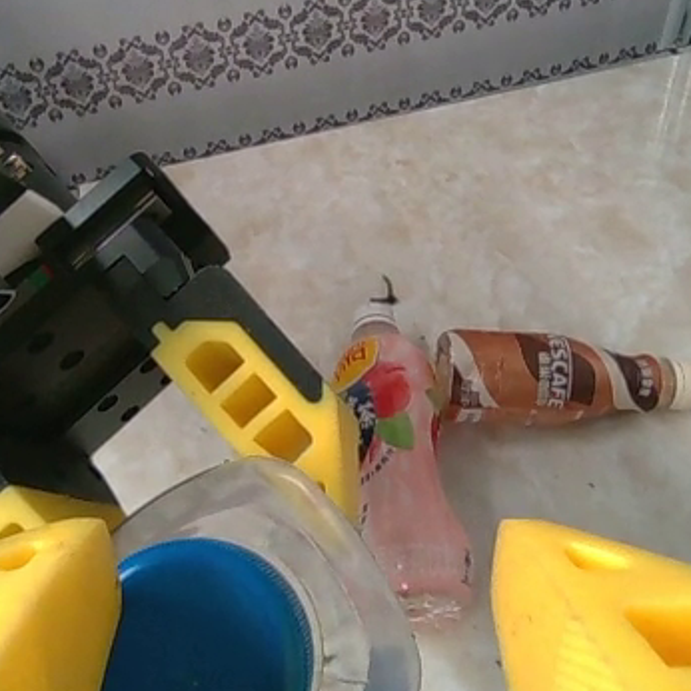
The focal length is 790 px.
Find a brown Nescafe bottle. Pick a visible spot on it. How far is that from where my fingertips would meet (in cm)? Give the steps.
Where the fingertips would meet: pixel (303, 558), depth ~ 9.3 cm
Brown Nescafe bottle: pixel (548, 378), depth ~ 47.7 cm
Forward = object depth - fingertip depth = 47.7 - 9.3 = 38.4 cm
Right of the fingertips ~ 15.2 cm
Down from the fingertips ~ 3.5 cm
Straight-line distance = sqrt(forward**2 + right**2 + down**2) = sqrt(38.4**2 + 15.2**2 + 3.5**2) = 41.4 cm
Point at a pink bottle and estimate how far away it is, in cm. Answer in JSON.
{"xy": [408, 464], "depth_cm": 43.2}
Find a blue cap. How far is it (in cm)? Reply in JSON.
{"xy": [198, 654], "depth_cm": 9.8}
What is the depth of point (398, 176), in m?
0.71
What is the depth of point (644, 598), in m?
0.07
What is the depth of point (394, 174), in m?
0.71
